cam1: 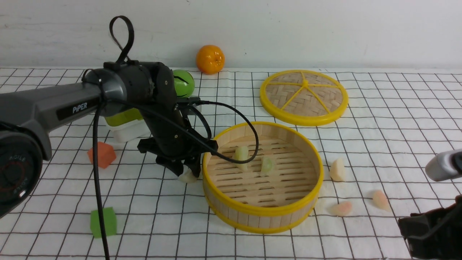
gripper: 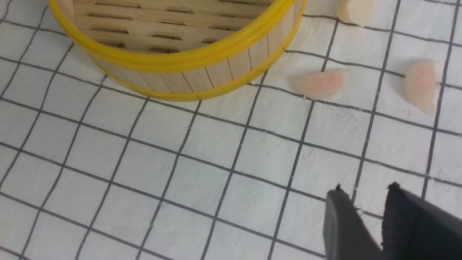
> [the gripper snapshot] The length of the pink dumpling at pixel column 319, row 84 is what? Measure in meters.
0.038m
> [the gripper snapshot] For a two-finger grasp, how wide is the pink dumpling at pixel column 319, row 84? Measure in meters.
0.023m
